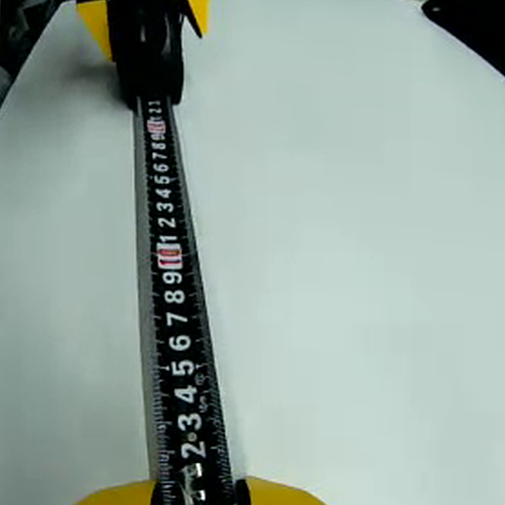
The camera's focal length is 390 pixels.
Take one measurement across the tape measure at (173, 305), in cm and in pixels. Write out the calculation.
True size ≈ 2.5 cm
Endpoints: (143, 310), (204, 301)
Size in the image = sqrt((204 - 143)^2 + (310 - 301)^2) = 62 px
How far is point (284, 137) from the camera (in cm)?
21.9
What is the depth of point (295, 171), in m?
0.203
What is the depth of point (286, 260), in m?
0.174
